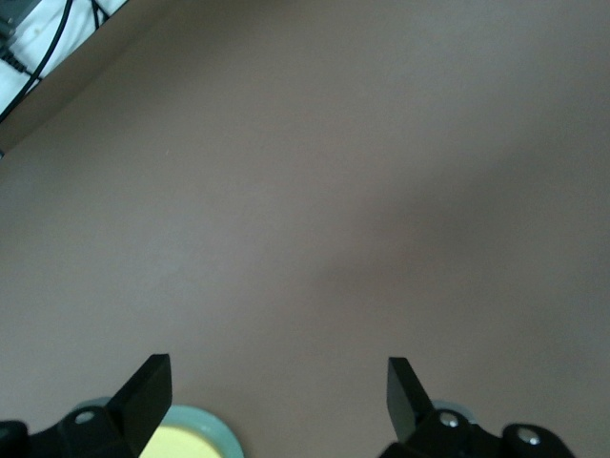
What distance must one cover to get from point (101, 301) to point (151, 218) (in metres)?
0.134

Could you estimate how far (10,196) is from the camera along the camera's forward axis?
1.609 feet

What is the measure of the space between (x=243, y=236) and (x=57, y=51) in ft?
1.097

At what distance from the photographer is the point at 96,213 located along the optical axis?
1.605ft

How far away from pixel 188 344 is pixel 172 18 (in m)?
0.429

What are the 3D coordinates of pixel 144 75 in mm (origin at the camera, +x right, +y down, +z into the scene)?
(-212, -201, 477)

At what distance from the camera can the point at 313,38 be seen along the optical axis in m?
0.468

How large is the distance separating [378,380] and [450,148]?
1.044 ft

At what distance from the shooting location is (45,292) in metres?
0.497

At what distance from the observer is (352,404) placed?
494 millimetres

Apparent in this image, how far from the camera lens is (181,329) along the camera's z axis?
49.5cm

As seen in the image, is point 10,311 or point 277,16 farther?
point 10,311

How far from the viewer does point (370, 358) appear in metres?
0.490

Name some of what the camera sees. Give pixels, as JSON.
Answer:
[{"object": "yellow plate", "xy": [188, 447]}]

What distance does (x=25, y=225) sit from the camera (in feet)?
1.615

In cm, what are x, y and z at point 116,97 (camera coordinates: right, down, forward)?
(-25.0, -17.4, 48.0)
